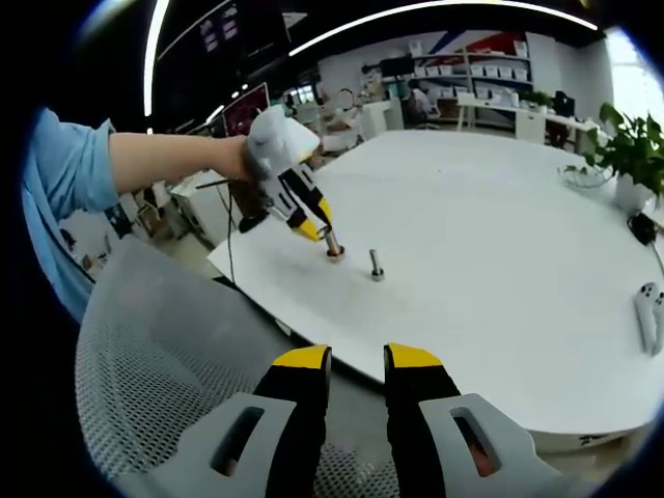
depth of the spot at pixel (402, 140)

979 mm

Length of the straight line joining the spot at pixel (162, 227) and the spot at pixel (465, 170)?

6023 mm

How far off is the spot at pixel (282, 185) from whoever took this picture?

285 mm

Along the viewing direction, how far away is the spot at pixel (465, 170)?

593 mm

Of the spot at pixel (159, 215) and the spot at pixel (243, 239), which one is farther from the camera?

The spot at pixel (159, 215)

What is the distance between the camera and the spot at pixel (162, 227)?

4009 mm

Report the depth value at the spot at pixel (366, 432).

178 mm

